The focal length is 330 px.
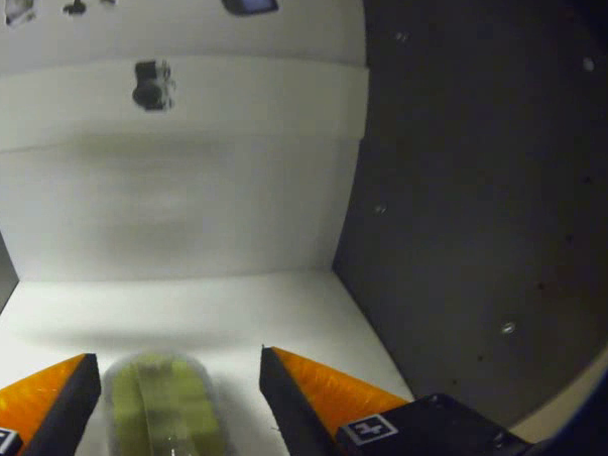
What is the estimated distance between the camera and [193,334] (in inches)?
9.34

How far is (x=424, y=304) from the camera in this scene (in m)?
0.22

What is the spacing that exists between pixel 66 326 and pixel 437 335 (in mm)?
285

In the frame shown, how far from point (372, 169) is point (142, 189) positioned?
19.2 cm

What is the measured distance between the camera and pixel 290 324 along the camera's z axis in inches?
10.58

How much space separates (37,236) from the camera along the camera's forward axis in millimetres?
224

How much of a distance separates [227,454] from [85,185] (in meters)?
0.25

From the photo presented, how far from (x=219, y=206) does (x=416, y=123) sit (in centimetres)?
17.8

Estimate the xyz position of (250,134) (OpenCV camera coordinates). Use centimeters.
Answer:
(-3.9, -8.4, 25.1)

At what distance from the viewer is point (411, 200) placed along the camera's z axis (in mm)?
233

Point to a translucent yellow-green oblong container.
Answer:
(167, 435)

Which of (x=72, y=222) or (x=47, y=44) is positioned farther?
(x=72, y=222)

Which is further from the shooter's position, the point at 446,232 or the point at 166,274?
the point at 166,274

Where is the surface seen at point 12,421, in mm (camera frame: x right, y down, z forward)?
(-79, 72, 54)

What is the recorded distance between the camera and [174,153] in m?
0.24

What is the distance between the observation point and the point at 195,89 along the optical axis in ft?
0.71

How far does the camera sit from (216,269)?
12.16 inches

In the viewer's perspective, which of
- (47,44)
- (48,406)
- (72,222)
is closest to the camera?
(48,406)
